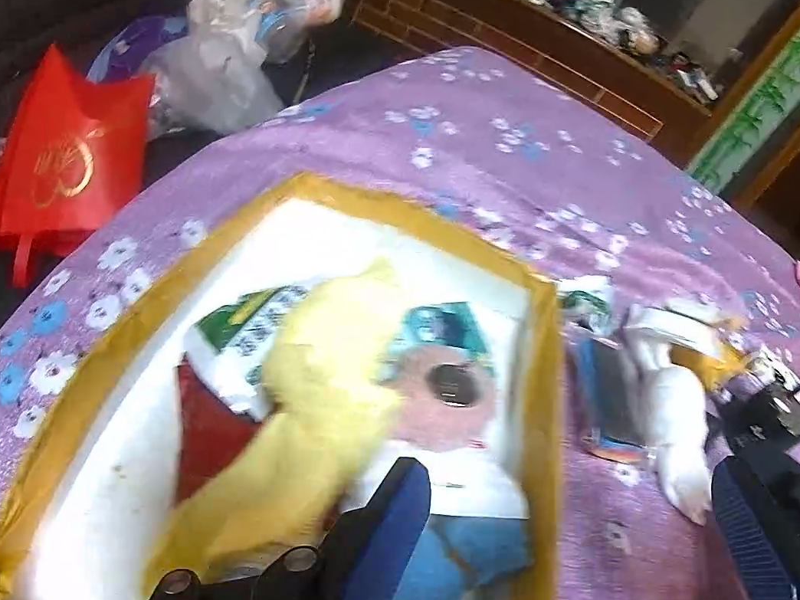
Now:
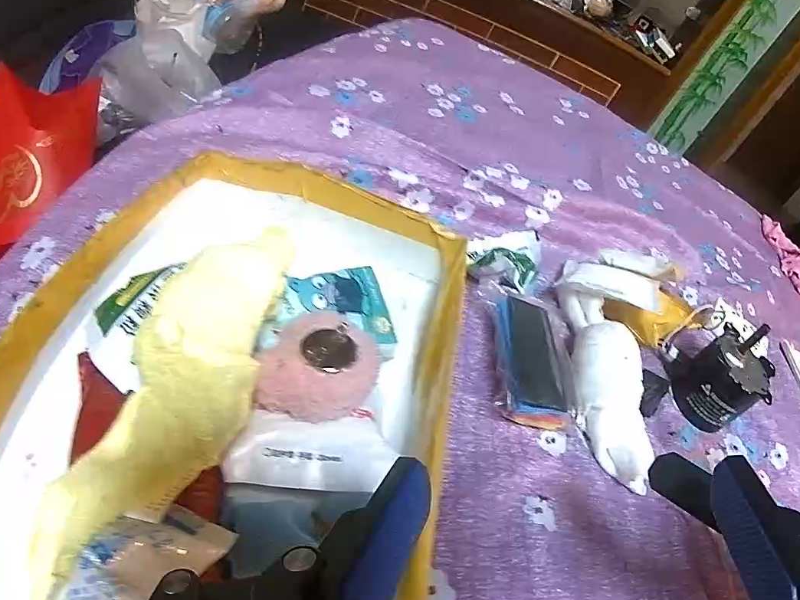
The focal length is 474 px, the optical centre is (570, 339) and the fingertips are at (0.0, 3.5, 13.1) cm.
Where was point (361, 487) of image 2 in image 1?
[482, 513]
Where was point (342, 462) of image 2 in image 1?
[466, 490]
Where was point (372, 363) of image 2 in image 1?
[491, 399]
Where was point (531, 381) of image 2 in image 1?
[614, 419]
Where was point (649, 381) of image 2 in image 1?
[710, 422]
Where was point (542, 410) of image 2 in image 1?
[622, 445]
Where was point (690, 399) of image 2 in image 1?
[740, 439]
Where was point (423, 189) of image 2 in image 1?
[504, 227]
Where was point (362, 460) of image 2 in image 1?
[483, 489]
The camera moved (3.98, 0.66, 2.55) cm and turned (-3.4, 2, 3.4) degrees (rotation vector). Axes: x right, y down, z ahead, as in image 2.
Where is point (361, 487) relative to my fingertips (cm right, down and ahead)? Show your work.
In image 1: (482, 513)
Lens distortion: too large to triangulate
Depth by eye ≈ 15.1 cm
Right of the camera ≈ -7.4 cm
Down from the camera ≈ 5.3 cm
Offset = (right, down, depth) − fingertips = (-7.4, 5.3, 15.1) − (0.0, 3.5, 13.1) = (-7.4, 1.8, 2.0) cm
Between the fingers? no
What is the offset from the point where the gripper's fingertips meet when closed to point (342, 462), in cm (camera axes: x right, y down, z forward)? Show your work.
In image 1: (466, 490)
Lens distortion: too large to triangulate
Depth by eye ≈ 15.3 cm
Right of the camera ≈ -8.2 cm
Down from the camera ≈ 4.5 cm
Offset = (right, down, depth) − fingertips = (-8.2, 4.5, 15.3) − (0.0, 3.5, 13.1) = (-8.2, 1.0, 2.2) cm
Between the fingers? no
